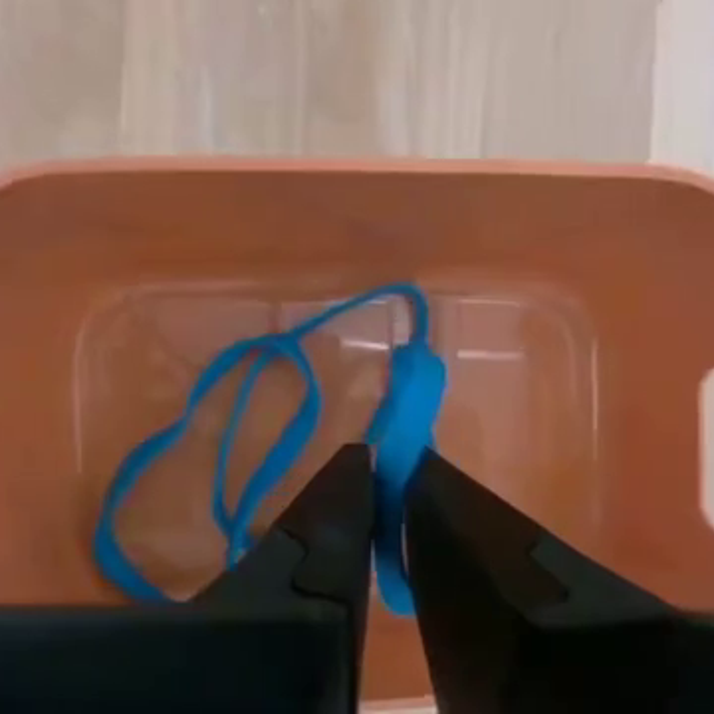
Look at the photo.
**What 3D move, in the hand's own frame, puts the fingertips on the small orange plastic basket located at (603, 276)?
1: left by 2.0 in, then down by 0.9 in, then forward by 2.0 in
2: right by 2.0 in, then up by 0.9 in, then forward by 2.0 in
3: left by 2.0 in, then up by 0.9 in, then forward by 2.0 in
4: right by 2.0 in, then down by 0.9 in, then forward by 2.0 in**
2: right by 2.0 in, then up by 0.9 in, then forward by 2.0 in

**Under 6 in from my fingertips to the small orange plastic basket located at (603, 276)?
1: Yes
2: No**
1: Yes

